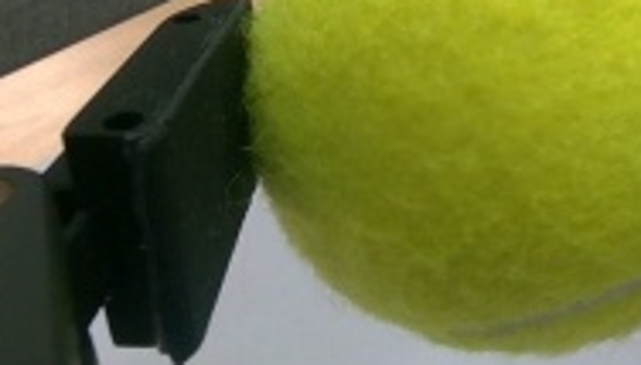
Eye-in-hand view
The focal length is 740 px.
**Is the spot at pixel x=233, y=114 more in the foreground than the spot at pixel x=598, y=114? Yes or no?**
no

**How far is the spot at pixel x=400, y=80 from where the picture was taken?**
83 mm

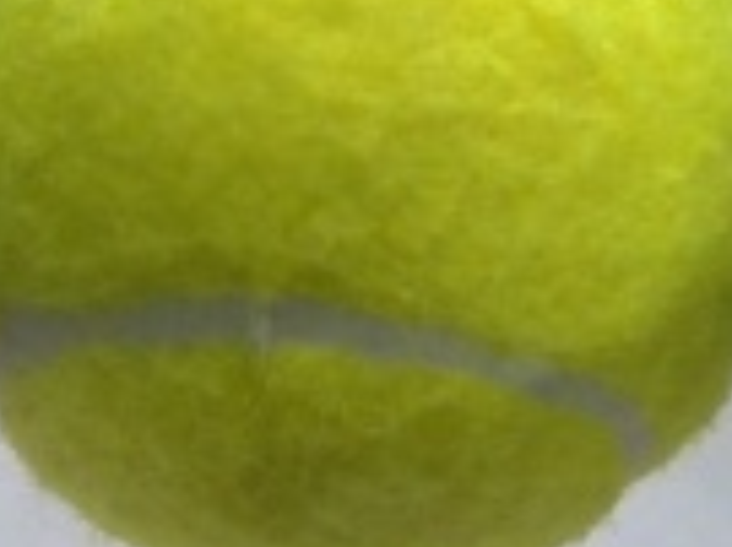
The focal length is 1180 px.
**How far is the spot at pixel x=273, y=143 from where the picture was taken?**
72 mm

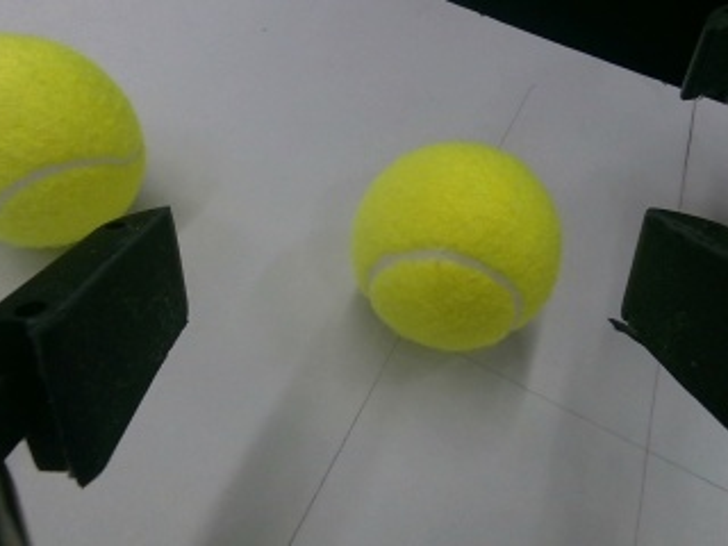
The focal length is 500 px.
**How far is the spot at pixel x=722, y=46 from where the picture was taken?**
146 mm

